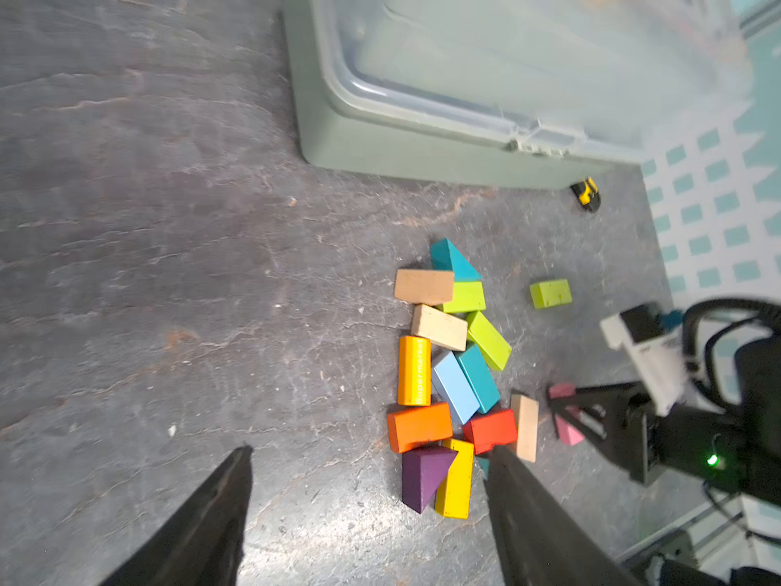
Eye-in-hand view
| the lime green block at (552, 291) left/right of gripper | right |
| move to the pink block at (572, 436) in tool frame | 239 mm right, 236 mm down, 206 mm forward |
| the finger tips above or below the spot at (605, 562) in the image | above |
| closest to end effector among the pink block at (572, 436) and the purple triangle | the purple triangle |
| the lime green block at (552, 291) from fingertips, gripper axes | 235 mm right, 109 mm down, 308 mm forward |
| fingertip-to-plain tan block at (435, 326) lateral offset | 66 mm right |
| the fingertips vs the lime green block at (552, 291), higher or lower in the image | lower |
